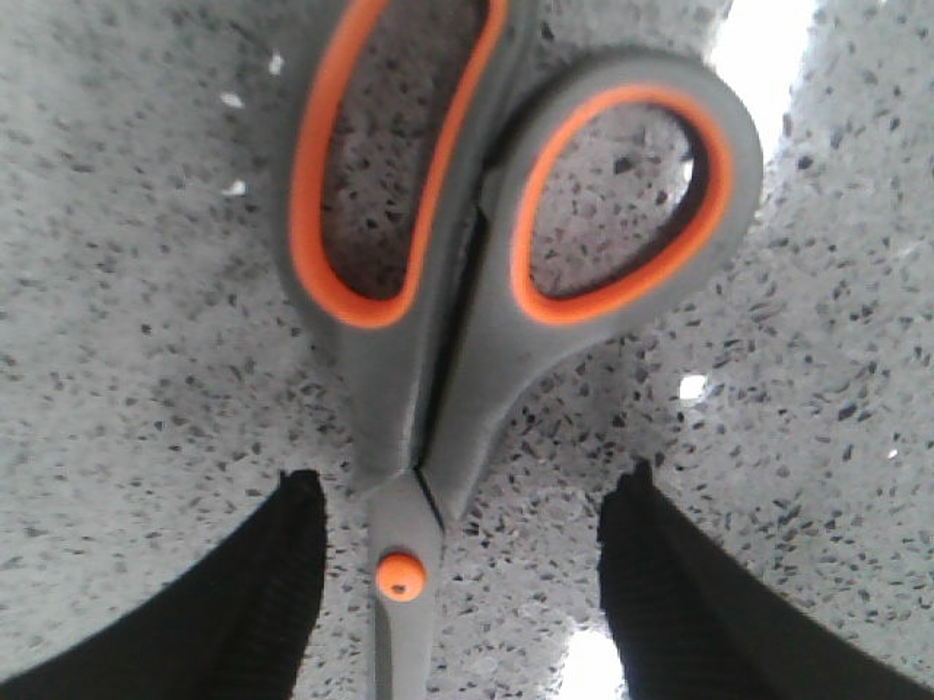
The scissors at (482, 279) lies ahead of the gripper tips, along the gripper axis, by 0.02 m.
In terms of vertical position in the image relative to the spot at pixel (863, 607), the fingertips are further up.
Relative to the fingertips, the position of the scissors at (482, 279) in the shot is higher.
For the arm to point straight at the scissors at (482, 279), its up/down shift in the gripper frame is 0.03 m up.
